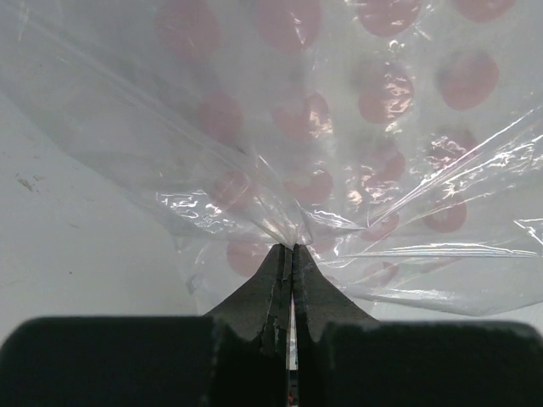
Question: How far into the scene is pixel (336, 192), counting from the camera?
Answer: 22 cm.

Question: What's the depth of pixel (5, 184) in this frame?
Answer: 24 cm.

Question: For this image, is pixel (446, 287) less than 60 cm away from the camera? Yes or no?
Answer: Yes.

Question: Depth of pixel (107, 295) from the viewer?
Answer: 31 cm.

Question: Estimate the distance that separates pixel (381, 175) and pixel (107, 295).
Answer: 24 cm.

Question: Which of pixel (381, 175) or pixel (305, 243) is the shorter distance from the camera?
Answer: Pixel (381, 175).

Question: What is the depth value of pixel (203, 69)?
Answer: 18 cm.

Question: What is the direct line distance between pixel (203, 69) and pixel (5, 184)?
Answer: 15 cm.

